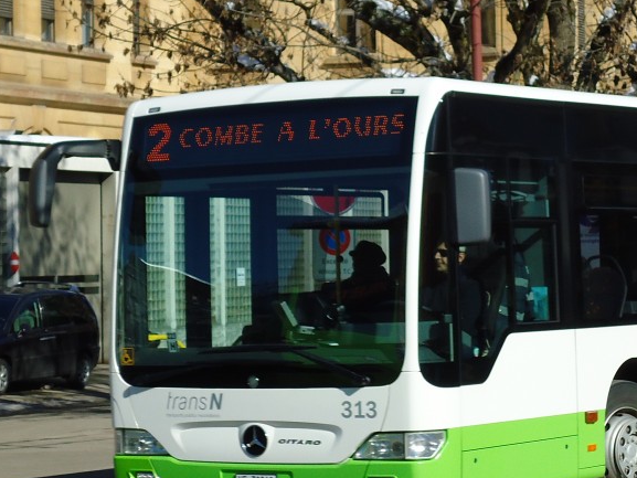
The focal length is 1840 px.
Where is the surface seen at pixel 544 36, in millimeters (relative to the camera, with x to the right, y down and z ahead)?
(4282, -3827, 34685)

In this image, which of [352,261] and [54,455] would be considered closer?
[352,261]

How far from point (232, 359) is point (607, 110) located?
3102mm

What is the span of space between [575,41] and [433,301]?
51.0 ft

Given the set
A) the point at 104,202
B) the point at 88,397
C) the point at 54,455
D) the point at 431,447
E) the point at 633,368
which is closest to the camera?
the point at 431,447

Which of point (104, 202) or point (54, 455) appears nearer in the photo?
point (54, 455)

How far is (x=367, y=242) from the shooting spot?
10.8m

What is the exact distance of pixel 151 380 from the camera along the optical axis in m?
11.6

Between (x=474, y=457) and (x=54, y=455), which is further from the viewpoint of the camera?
(x=54, y=455)

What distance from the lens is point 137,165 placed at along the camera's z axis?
11.9 m

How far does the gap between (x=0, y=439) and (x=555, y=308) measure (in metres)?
12.5

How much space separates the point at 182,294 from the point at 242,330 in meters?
0.51

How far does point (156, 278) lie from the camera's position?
11577 millimetres

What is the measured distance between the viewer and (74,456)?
1935 centimetres

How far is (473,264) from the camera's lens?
10915 mm

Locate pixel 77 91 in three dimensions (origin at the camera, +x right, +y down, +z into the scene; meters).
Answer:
(-5.80, -3.57, 44.86)

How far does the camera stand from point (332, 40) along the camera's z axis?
23660 millimetres

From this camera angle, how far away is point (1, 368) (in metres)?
31.0

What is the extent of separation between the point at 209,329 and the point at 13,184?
25.9 m

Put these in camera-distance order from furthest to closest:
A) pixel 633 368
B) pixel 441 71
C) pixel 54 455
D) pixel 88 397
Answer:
pixel 88 397 > pixel 441 71 > pixel 54 455 > pixel 633 368

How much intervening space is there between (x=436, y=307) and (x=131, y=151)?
2.45 meters

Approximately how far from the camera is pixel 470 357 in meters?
10.9

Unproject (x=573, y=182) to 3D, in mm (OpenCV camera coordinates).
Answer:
(1656, -365, 11903)
